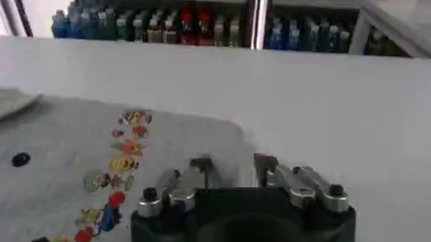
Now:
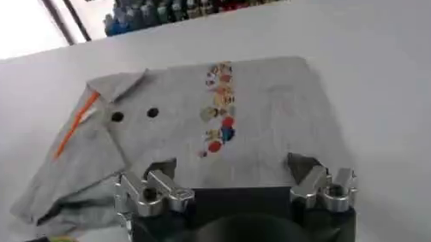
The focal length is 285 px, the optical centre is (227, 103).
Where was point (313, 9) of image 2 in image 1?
[267, 67]
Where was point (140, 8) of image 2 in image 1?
[99, 14]
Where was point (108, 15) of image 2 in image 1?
[60, 12]
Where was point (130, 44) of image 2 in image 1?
[51, 52]
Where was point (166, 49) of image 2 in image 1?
[91, 69]
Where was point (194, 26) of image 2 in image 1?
[134, 51]
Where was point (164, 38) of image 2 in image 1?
[95, 55]
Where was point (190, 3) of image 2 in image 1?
[153, 24]
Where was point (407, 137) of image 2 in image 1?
out of view
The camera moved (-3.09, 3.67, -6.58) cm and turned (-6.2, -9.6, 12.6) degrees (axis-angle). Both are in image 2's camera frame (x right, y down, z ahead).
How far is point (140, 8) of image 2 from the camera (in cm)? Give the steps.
In image 1: (99, 14)
Lens distortion: small
Without the rotation = (99, 14) rotated by (6.2, 9.6, -12.6) degrees = (131, 11)
Parallax in x = 131 - 140 = -9 px, too small to triangulate
Depth by eye ≈ 138.6 cm
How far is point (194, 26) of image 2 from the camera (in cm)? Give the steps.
In image 1: (134, 51)
Lens distortion: small
Without the rotation = (134, 51) rotated by (6.2, 9.6, -12.6) degrees = (171, 38)
Parallax in x = 171 - 194 = -23 px
Pixels from centre = 171 - 227 = -56 px
Depth = (focal length · move right - pixels from centre · move ahead) / parallax = (285 · (-3.09) - (-56) · (-6.58)) / (-23) = (-880.65 - 368.48) / (-23) = -1249.13 / (-23) = 54.3 cm
